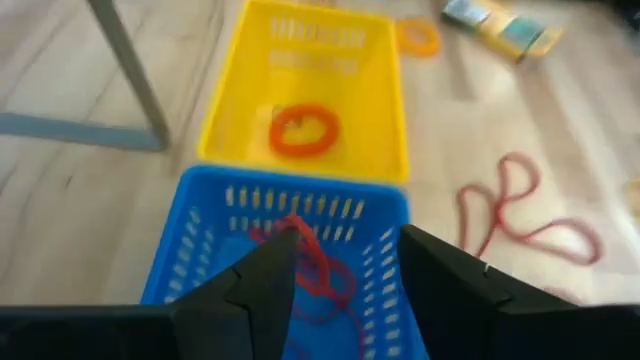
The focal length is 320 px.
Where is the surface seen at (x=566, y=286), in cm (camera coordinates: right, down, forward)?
(16.4, 6.9, 21.6)

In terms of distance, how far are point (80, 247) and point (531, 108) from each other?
374 mm

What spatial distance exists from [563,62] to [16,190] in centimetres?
49.6

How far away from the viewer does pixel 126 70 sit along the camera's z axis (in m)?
0.17

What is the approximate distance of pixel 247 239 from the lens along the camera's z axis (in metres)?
0.20

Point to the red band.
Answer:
(315,275)

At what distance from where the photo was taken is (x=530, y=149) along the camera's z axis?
0.28 metres

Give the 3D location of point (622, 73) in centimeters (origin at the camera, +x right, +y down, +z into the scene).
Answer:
(32.9, -12.0, 35.1)

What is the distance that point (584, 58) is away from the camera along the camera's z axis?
14.05 inches

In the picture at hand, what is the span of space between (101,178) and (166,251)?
111mm

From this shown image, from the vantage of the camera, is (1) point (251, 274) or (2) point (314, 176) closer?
(1) point (251, 274)

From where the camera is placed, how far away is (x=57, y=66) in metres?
0.26

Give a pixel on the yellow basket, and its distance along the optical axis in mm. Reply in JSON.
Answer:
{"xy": [299, 95], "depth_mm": 273}

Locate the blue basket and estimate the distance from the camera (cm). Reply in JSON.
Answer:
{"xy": [240, 242], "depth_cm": 20.0}

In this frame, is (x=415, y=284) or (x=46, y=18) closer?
(x=415, y=284)

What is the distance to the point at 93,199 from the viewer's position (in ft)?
0.67

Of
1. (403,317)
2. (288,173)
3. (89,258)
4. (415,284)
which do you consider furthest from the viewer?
(89,258)

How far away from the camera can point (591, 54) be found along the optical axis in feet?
1.19

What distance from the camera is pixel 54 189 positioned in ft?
0.67

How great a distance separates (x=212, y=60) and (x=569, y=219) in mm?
317
